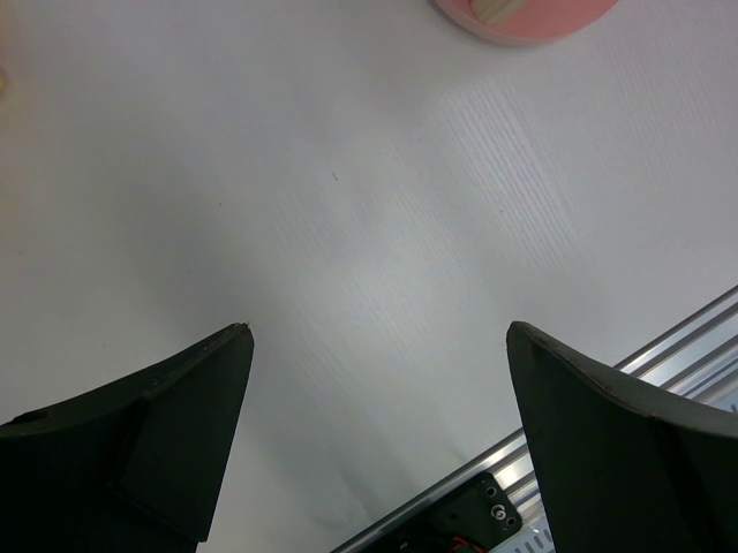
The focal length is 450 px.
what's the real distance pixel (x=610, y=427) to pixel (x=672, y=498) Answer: 2 cm
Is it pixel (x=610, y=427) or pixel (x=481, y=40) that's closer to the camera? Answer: Pixel (x=610, y=427)
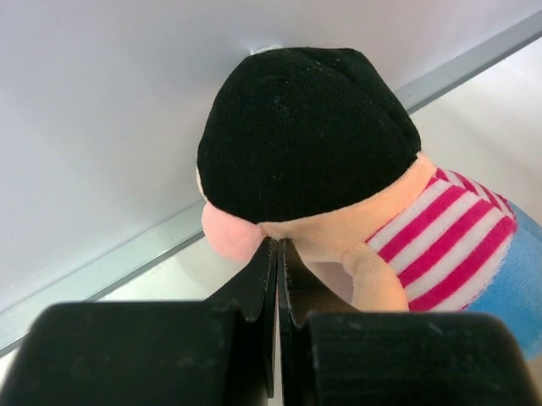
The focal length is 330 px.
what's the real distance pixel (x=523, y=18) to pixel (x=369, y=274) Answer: 31 cm
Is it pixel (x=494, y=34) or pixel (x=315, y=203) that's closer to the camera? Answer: Pixel (x=315, y=203)
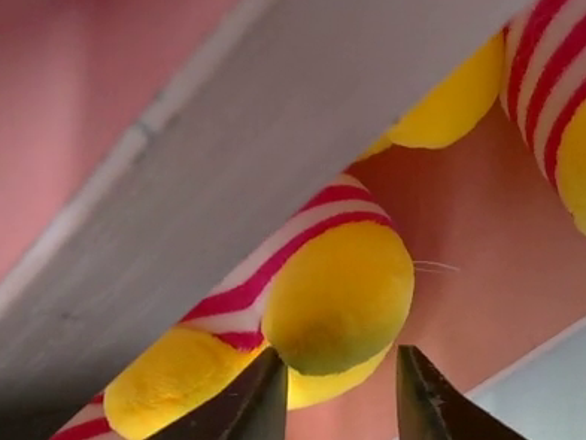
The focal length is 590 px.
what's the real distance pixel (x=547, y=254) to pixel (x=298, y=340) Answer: 8 cm
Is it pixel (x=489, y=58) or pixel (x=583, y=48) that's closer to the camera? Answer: Pixel (x=583, y=48)
